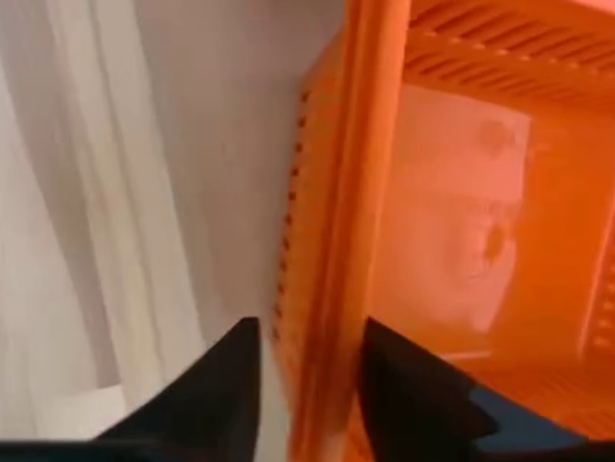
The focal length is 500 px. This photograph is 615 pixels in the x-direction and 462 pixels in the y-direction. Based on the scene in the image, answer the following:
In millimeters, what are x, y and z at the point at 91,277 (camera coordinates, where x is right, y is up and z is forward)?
(-126, -27, 279)

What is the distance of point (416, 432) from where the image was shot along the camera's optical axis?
0.243ft

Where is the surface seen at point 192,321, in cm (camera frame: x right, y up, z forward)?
(-7.3, -5.7, 30.9)

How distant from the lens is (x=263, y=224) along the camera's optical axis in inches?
12.59

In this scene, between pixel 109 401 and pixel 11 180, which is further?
pixel 109 401

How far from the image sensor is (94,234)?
277 millimetres

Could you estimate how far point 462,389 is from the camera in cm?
7.3

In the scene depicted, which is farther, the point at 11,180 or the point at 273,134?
the point at 273,134

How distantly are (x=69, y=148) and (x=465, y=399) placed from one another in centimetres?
25.8

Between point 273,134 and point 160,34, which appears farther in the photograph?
point 273,134

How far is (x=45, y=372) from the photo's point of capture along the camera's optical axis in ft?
0.91

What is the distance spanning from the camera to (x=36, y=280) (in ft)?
0.88

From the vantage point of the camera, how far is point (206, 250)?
30.7 centimetres

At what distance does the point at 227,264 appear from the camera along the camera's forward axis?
31.4 centimetres

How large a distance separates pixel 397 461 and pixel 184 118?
9.77 inches

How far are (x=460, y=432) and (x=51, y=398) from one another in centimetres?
28.5

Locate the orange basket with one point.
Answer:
[516,234]

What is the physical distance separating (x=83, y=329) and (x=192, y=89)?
15.4cm
